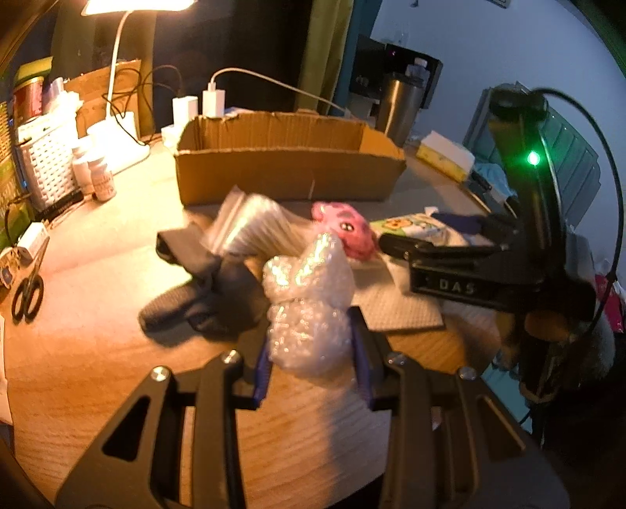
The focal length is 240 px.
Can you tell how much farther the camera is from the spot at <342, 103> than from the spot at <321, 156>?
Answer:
Roughly 805 millimeters.
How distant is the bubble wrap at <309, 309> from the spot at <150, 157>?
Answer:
Approximately 378 millimeters.
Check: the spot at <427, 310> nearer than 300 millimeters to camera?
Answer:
yep
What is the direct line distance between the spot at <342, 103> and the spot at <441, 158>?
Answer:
Roughly 836 millimeters.
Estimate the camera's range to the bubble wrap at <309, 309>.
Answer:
98 millimeters from the camera.
